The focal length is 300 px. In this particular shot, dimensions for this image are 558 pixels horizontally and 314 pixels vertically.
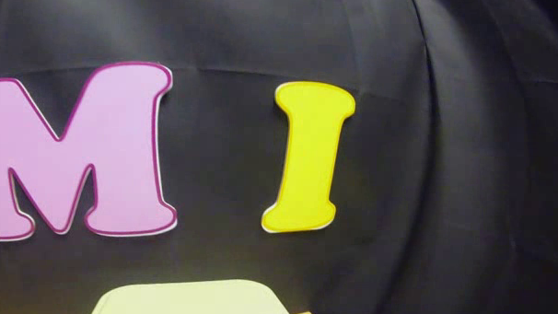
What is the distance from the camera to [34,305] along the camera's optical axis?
351 mm

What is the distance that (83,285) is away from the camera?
388mm

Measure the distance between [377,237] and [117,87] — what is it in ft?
2.02

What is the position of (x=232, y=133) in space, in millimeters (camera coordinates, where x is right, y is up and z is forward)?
(-70, 40, 456)

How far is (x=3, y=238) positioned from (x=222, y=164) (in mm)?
395

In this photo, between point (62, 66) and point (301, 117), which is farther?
point (301, 117)

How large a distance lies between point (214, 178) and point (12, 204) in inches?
12.97

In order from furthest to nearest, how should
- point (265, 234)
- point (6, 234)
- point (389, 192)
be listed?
point (389, 192)
point (265, 234)
point (6, 234)

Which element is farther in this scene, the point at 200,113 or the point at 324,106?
the point at 324,106

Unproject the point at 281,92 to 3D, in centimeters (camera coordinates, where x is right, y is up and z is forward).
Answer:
(0.9, 11.8, 47.7)

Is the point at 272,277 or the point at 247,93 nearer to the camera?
the point at 247,93

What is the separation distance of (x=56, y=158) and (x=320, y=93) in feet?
1.44

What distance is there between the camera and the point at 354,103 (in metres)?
0.54

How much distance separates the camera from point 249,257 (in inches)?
20.20

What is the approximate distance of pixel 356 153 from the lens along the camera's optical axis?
1.861 feet

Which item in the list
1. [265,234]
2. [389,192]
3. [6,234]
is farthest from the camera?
[389,192]

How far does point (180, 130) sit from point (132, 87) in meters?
0.10

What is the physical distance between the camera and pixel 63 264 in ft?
1.20

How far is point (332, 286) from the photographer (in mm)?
639

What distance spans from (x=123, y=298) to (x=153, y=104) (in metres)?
0.30

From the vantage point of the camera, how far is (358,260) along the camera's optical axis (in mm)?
638

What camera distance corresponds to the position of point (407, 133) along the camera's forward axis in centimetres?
62.4

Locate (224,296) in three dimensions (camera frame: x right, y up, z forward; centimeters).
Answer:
(-5.2, -17.3, 29.3)
